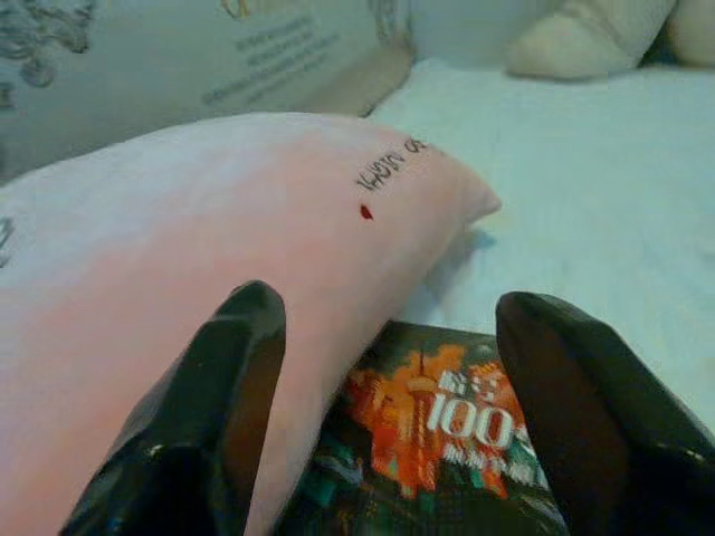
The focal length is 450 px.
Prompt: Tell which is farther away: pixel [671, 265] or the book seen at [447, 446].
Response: pixel [671, 265]

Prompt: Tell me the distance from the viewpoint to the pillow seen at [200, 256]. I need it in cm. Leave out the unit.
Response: 20.4

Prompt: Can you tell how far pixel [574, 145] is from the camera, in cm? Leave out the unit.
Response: 55.2

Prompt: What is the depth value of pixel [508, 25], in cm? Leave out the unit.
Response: 96.7

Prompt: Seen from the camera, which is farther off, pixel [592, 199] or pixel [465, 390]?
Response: pixel [592, 199]

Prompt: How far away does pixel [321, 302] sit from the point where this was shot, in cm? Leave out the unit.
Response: 21.4

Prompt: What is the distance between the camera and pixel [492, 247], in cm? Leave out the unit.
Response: 38.5

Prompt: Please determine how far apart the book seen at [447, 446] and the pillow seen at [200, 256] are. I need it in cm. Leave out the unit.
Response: 14.4

